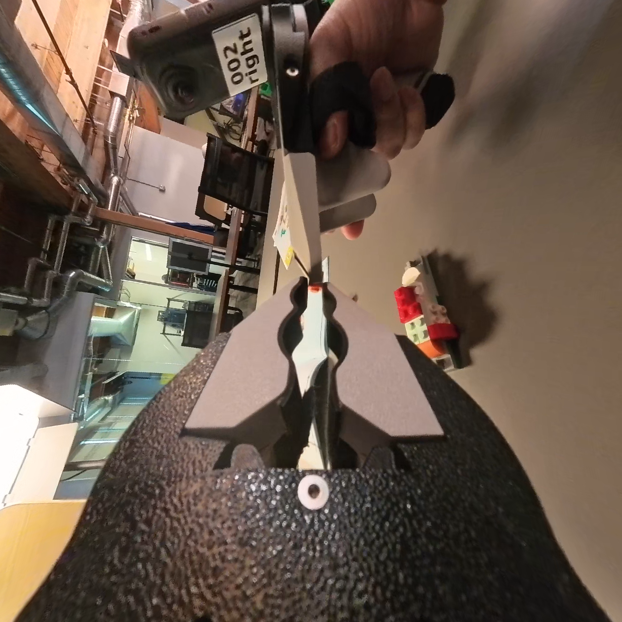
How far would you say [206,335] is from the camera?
3156 mm

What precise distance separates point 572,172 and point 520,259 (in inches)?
1.60

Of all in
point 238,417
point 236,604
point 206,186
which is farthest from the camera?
point 206,186

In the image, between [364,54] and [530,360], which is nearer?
[530,360]

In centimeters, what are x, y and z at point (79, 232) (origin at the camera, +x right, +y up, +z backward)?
(-384.4, 130.6, -434.0)

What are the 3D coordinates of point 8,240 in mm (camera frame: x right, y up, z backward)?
(-3889, 902, -3355)

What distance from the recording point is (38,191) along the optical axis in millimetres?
3492

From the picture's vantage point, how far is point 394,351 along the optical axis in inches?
3.48

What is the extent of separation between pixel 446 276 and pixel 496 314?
4.2 centimetres

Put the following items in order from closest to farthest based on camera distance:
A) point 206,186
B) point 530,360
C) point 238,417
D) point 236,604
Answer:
point 236,604, point 238,417, point 530,360, point 206,186

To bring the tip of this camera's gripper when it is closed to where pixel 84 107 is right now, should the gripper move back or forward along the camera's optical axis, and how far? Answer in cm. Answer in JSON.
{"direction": "forward", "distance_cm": 387.2}

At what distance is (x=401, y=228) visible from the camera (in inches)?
8.54

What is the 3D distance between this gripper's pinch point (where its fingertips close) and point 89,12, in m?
7.189

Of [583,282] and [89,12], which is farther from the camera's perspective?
[89,12]

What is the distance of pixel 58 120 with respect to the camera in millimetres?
2935

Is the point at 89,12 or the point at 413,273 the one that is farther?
the point at 89,12

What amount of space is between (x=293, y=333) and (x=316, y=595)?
77mm

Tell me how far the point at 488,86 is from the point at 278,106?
0.134 m

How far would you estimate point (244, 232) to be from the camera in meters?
2.386

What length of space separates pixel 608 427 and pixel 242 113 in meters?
4.367

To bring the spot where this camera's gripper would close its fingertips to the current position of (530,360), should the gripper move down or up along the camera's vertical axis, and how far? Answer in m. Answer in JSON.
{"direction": "down", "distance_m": 0.038}

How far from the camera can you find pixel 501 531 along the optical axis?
0.045 m

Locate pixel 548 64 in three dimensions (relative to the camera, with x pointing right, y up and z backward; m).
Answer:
(0.122, 0.126, -0.133)

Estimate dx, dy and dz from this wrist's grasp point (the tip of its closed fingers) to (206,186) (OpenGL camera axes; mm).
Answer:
(-756, 886, -1736)

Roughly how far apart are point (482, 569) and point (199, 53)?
9.64 inches

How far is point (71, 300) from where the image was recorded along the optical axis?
408.2 cm

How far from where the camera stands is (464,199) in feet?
0.546
